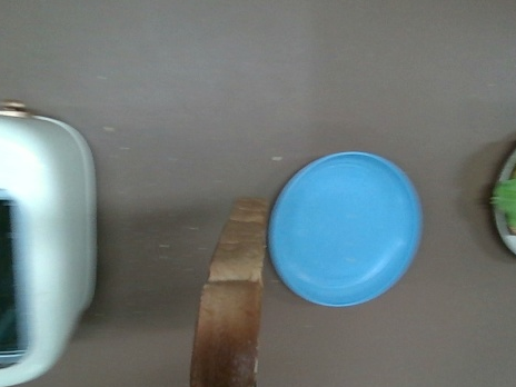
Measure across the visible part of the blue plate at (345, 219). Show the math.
Actual span ≈ 19.7 cm
Edge pixels: (344, 152), (344, 305)
Apparent span = 305 - 152 = 153 px
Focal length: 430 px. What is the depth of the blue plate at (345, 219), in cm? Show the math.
Depth = focal length · actual span / apparent span = 430 · 19.7 / 153 = 55.4 cm
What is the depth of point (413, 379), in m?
0.640
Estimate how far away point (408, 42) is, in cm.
52.7
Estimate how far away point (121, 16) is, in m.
0.455
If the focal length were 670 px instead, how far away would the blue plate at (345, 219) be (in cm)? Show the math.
Depth = focal length · actual span / apparent span = 670 · 19.7 / 153 = 86.3 cm
